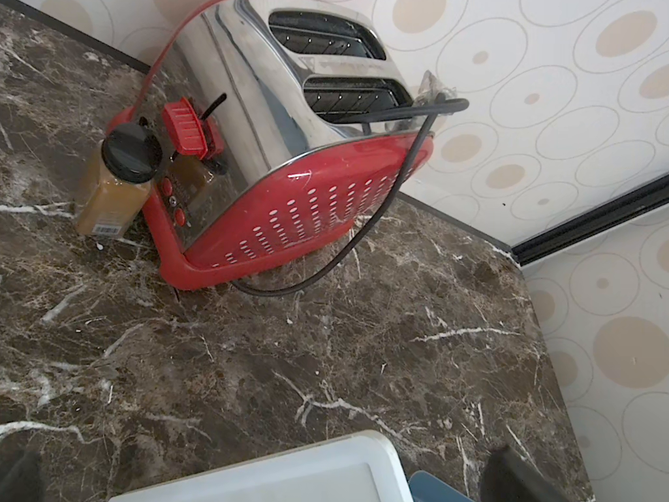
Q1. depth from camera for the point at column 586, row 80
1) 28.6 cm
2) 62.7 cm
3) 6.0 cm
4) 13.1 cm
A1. 2

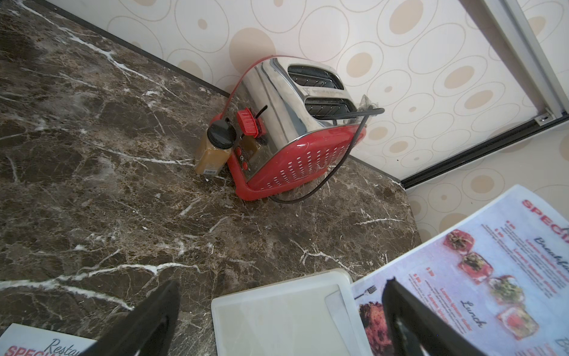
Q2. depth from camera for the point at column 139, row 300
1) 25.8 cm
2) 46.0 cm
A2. 1

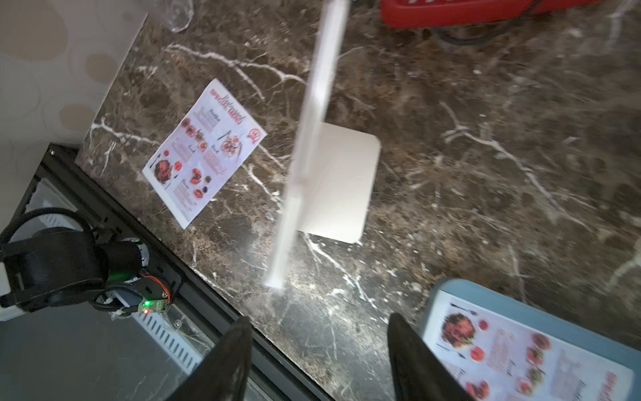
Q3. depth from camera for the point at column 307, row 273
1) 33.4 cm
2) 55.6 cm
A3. 1

